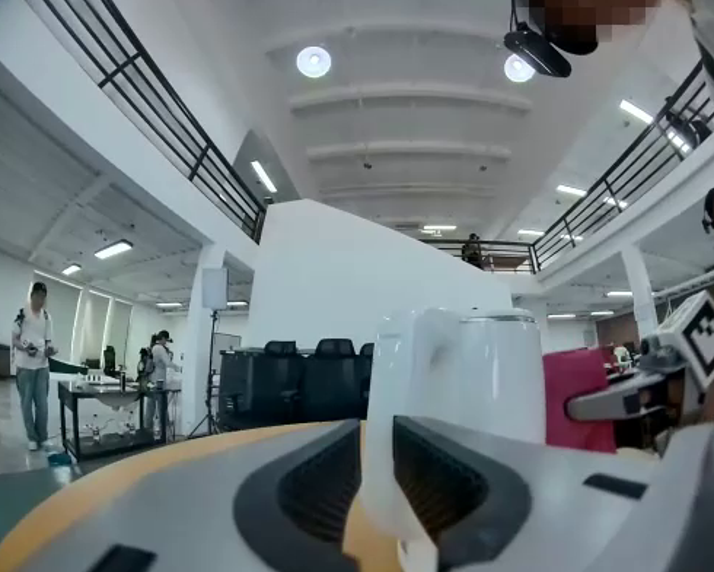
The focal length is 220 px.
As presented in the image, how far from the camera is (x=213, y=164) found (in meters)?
2.720

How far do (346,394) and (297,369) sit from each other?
0.616 m

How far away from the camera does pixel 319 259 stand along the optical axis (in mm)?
3611

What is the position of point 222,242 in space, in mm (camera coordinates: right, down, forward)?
(-1892, -632, 2888)

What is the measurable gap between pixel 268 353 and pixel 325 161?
5.834 m

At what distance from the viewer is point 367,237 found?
3.652 m

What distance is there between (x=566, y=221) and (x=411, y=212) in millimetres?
5135

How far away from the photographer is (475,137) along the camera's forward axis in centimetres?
490.0

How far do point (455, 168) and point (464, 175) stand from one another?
17.34 inches

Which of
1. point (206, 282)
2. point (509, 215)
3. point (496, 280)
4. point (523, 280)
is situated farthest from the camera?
point (509, 215)

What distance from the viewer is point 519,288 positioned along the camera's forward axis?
4.390 m

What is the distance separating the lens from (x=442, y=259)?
3.376 meters

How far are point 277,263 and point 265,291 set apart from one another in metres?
0.507

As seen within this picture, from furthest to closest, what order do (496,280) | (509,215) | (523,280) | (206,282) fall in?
(509,215) > (523,280) > (496,280) > (206,282)

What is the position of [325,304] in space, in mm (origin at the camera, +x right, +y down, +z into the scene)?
(-480, 274, 3344)

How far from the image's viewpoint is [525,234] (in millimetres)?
7214

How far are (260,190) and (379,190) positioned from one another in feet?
12.112

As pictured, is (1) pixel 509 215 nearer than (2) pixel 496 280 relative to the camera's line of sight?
No

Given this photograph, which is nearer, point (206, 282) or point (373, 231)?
point (206, 282)

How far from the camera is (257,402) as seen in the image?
2059 millimetres

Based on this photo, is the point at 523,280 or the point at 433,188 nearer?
the point at 523,280

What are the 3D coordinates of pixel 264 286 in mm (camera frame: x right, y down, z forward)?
(-1540, -6, 3571)

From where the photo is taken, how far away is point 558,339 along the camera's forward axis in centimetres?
556.0
